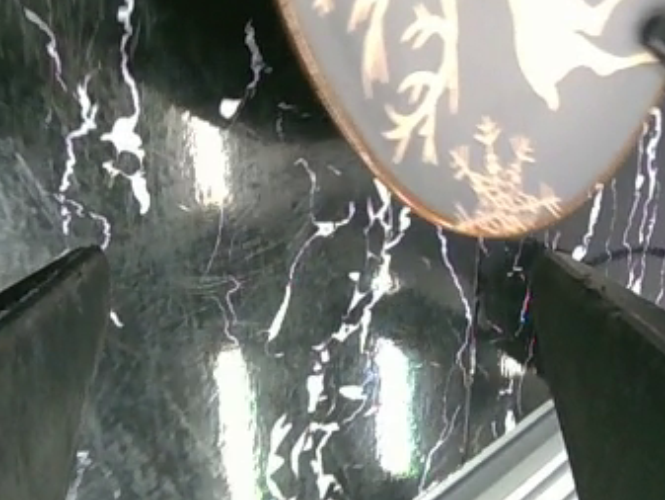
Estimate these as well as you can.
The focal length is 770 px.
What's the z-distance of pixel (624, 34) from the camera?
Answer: approx. 25.8 cm
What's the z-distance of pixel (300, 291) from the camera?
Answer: approx. 25.0 cm
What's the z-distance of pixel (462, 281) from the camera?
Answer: approx. 31.0 cm
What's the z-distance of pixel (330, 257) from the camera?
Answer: approx. 25.4 cm
